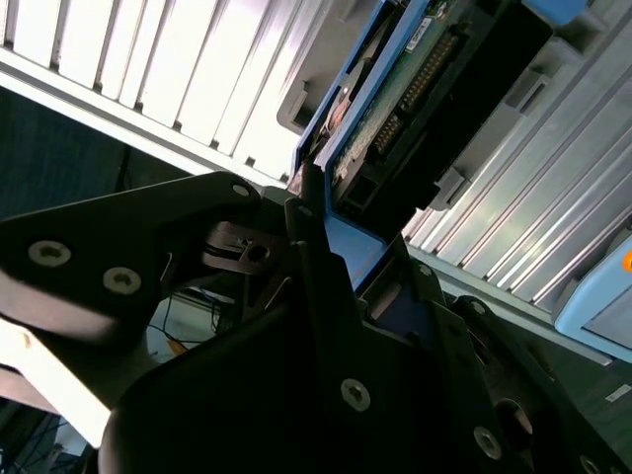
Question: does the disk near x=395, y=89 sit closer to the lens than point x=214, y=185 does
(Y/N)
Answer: N

